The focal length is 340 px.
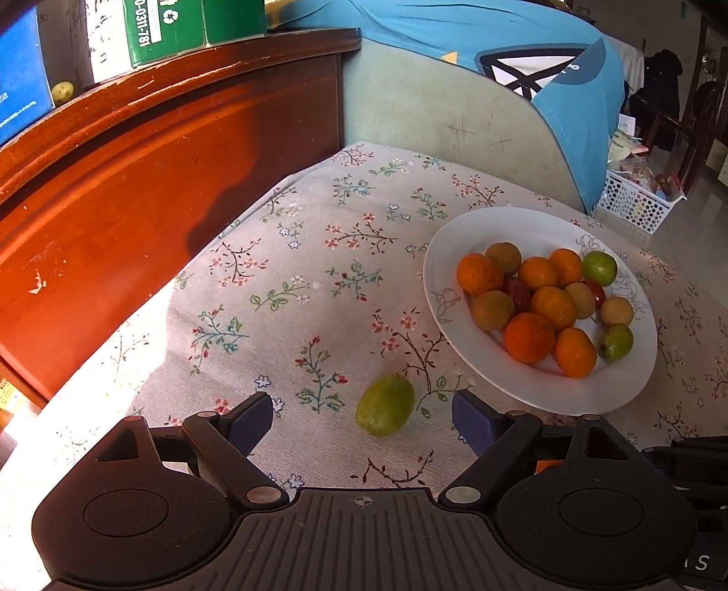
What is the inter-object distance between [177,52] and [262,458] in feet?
0.870

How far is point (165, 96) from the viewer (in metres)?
0.166

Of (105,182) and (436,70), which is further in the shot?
(436,70)

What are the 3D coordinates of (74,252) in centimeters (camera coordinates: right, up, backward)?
(-20.3, 4.4, -17.1)

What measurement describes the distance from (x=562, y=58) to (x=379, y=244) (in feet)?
0.866

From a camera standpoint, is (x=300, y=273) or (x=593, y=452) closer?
(x=593, y=452)

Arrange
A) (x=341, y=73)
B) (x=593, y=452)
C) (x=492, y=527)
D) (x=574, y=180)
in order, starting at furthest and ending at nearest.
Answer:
(x=341, y=73)
(x=574, y=180)
(x=593, y=452)
(x=492, y=527)

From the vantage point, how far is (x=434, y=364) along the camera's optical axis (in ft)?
0.675

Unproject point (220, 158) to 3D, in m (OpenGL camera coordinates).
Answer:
(-0.126, 0.136, -0.256)

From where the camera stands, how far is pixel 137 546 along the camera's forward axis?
0.119ft

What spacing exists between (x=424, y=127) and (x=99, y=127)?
0.332 metres

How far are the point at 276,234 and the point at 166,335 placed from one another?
0.127m

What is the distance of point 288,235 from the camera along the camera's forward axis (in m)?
0.283

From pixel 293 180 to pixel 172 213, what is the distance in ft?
0.475

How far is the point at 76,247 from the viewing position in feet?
0.560

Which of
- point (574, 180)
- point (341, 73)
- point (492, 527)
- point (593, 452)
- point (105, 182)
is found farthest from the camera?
point (341, 73)

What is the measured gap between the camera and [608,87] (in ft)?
0.679

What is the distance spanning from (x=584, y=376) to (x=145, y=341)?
307 mm

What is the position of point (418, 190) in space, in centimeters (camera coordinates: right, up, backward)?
(5.4, 12.6, -32.7)

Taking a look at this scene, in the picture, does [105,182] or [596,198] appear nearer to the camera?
[105,182]

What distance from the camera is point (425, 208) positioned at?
1.008ft

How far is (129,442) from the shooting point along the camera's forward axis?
76 mm

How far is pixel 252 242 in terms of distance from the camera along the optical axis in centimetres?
27.7
